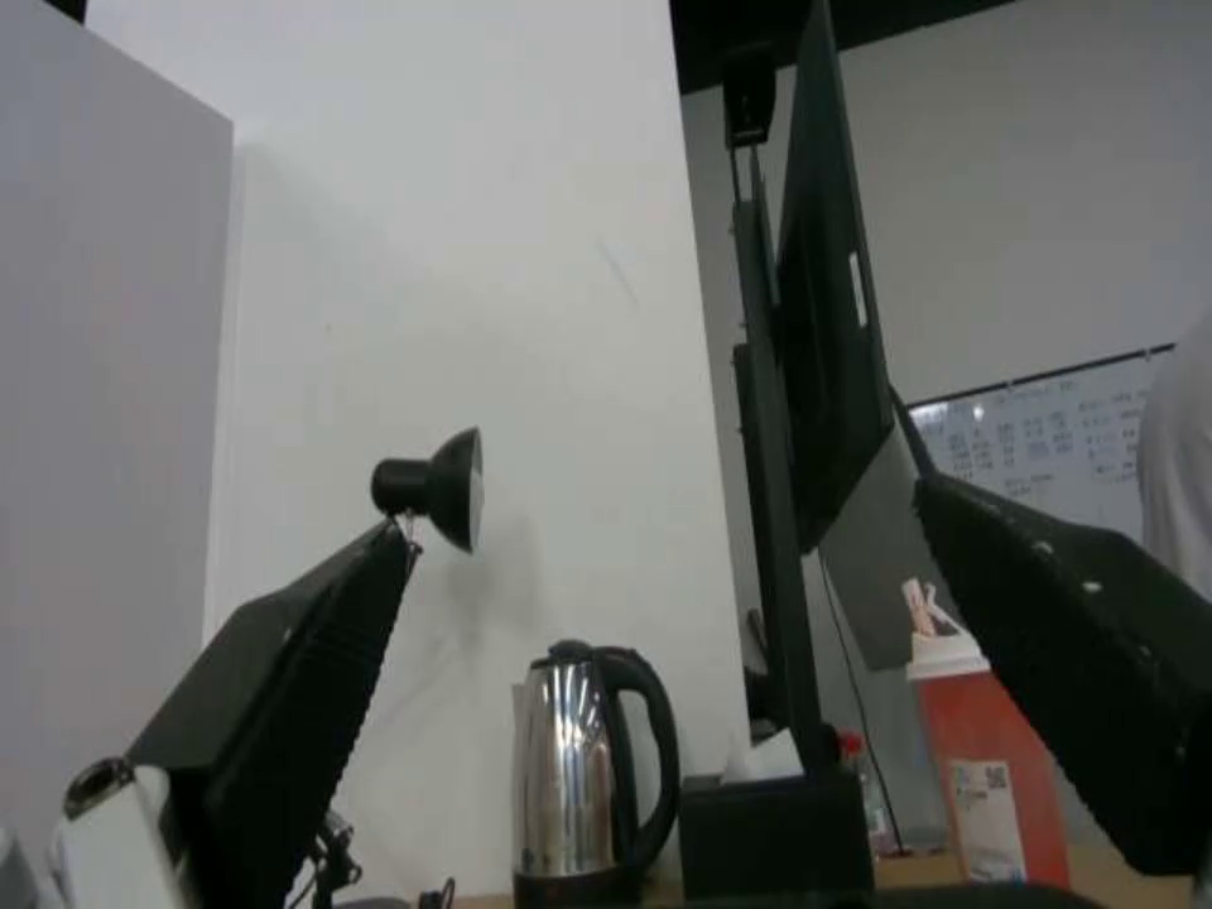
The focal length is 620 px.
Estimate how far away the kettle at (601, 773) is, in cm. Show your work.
Physical span ~ 19.3 cm
Endpoints: (514, 773), (678, 773)
Span in the image = 678 - 514 = 164 px
Depth = focal length * physical span / span in the image = 620 * 19.3 / 164 = 73.0 cm
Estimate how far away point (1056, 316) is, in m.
2.493
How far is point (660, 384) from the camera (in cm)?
84.8
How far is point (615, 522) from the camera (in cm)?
84.2
